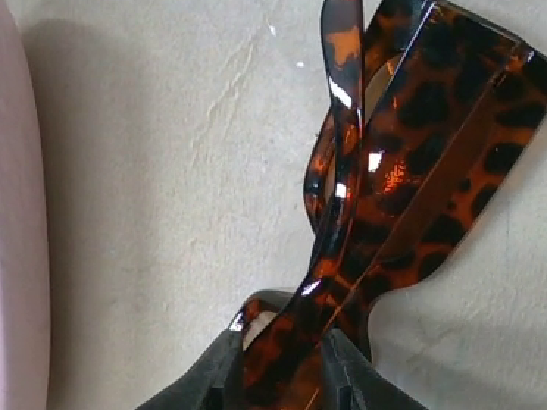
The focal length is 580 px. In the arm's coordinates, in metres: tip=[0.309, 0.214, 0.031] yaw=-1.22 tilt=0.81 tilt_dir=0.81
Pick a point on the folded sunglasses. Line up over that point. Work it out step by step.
Folded sunglasses: at (424, 140)
Going straight down, the gripper lands at: (281, 340)
Offset right in the picture ≈ 0.035 m
Offset up in the picture ≈ 0.050 m
Picture right, in the arm's axes = (cos(yaw), sin(yaw)) = (cos(-1.22), sin(-1.22)) = (0.344, -0.939)
Picture up, in the arm's axes = (-sin(yaw), cos(yaw)) = (0.939, 0.344)
Move = offset right × picture right + offset up × picture up = 0.035 × (0.344, -0.939) + 0.050 × (0.939, 0.344) = (0.059, -0.016) m
Target = tip + move = (0.309, 0.214) + (0.059, -0.016) = (0.368, 0.198) m
Distance to move = √(0.059² + (-0.016)²) = 0.061 m
Lined up already (within 0.02 m)? 0.061 ≥ 0.02, so no
